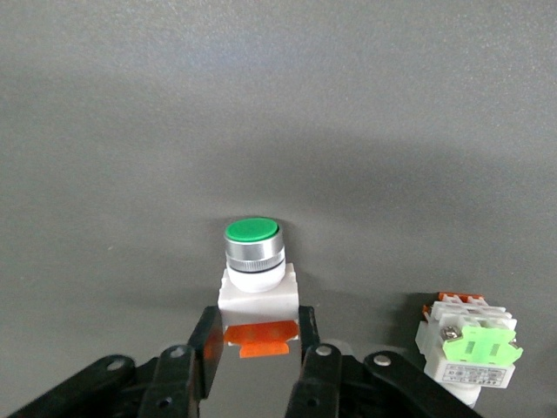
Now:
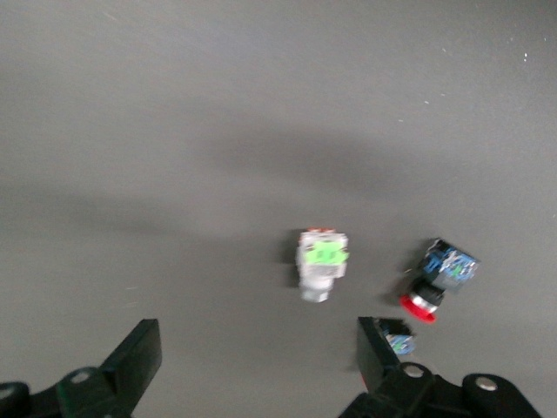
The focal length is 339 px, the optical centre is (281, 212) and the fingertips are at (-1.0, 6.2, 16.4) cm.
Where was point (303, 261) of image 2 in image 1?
[438, 353]
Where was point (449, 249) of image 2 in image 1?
out of view
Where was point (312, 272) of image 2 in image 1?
[453, 375]
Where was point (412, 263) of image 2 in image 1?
out of view
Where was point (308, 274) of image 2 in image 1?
[446, 379]
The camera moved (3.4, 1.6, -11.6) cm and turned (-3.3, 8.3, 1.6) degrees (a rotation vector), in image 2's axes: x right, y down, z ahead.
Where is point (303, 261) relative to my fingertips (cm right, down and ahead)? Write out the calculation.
In image 1: (438, 353)
Lens distortion: small
With the camera's turn undone = (438, 353) rotated by (3.3, -8.3, -1.6) degrees = (382, 320)
Shift in x = 382 - 303 = 79 px
Pixels from centre = 382 - 281 = 101 px
Depth = (focal length × move right - pixels from centre × move ahead) / shift = (339 × 3.4 - 101 × (-11.6)) / 79 = (1152.6 - (-1171.6)) / 79 = 2324.2 / 79 = 29.4 cm
Right of the camera = (x - centre x) × depth / focal length = (303 - 281) × 29.4 / 339 = 1.9 cm
Down from the camera = (y - centre y) × depth / focal length = (261 - 212) × 29.4 / 339 = 4.2 cm
From the fingertips = (right, down, depth) - fingertips = (1.9, 4.2, 29.4) - (-1.0, 6.2, 16.4) = (2.9, -2.0, 13.0) cm
If I closed now, would that point be between the fingertips? no
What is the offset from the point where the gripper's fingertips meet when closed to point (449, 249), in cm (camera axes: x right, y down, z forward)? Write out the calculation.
In image 1: out of view, so can't triangulate
Depth ≈ 31.5 cm
Right of the camera ≈ 15.8 cm
Down from the camera ≈ 3.4 cm
From the fingertips = (right, down, depth) - fingertips = (15.8, 3.4, 31.5) - (-1.0, 6.2, 16.4) = (16.8, -2.8, 15.1) cm
If I closed now, would that point be between the fingertips? no
